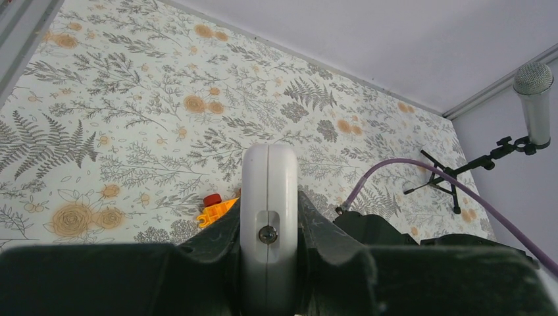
In the real scene, the spot at (487, 224) and the spot at (403, 263) are separated by 97.1 cm, point to point.
The z-distance from the camera to the spot at (487, 224) is 80.1 cm.
The distance from the camera to the spot at (403, 263) is 3.8 cm.
The image puts the spot at (372, 179) at a depth of 65.4 cm.
Compared with the spot at (258, 237), the spot at (518, 147) is farther from the lens by 49.7 cm.
A straight line from the spot at (518, 147) to the spot at (412, 83) would be 37.8 cm long.
